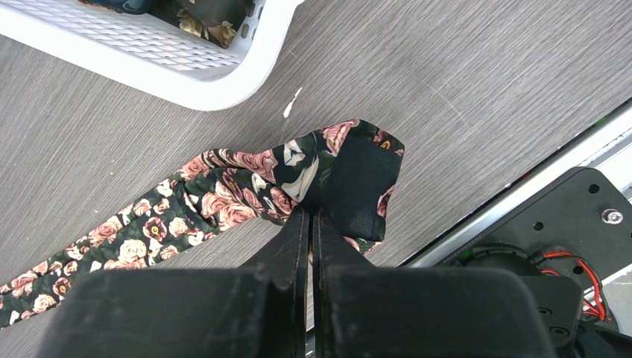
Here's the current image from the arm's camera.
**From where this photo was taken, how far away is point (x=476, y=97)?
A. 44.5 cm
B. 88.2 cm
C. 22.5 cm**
C

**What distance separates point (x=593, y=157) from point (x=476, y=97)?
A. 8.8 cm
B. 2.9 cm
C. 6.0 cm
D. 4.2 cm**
A

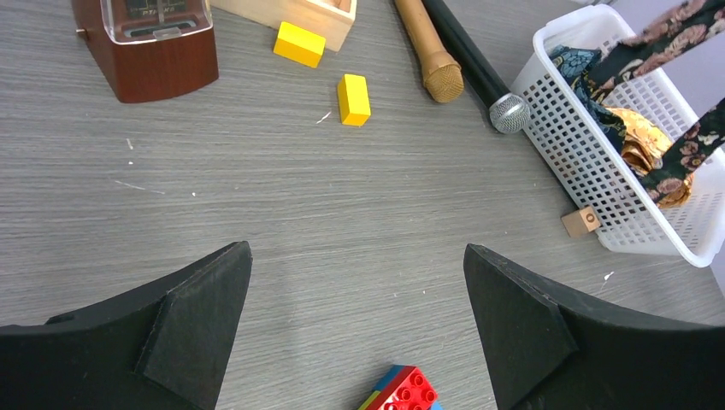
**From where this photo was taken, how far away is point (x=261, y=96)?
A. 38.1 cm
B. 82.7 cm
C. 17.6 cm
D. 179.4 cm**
A

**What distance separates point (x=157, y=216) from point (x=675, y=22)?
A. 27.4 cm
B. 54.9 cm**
B

